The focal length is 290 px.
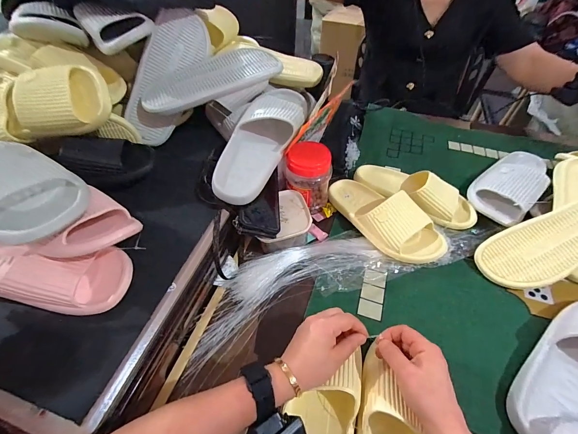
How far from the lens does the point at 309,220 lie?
53.0 cm

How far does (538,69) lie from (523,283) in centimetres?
68.5

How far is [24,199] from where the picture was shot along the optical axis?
358 millimetres

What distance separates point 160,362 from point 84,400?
0.287ft

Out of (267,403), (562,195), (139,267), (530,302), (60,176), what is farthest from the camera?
(562,195)

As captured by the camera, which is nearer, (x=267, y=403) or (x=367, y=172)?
(x=267, y=403)

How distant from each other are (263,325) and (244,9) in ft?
4.017

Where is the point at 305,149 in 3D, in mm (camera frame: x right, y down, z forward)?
(31, -125, 534)

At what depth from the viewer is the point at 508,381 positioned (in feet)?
1.362

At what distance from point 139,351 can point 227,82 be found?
47.8 centimetres

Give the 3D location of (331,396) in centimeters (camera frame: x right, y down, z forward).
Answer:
(5.9, 24.6, 39.1)

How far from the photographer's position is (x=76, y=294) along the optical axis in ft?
1.198

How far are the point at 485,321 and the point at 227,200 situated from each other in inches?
18.93

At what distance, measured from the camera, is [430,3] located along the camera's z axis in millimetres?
841

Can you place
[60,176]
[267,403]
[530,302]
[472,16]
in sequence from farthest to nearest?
[472,16] > [530,302] > [60,176] > [267,403]

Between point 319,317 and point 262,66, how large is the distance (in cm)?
48.5

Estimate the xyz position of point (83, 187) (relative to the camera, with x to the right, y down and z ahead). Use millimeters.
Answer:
(-263, -38, 365)

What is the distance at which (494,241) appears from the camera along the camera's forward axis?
20.59 inches

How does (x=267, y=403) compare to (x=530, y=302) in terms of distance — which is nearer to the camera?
(x=267, y=403)

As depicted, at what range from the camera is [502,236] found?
20.53 inches

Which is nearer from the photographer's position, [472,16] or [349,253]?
[349,253]

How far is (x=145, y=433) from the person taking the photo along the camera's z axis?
0.272 meters

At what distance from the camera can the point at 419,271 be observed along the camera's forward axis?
52.3 centimetres
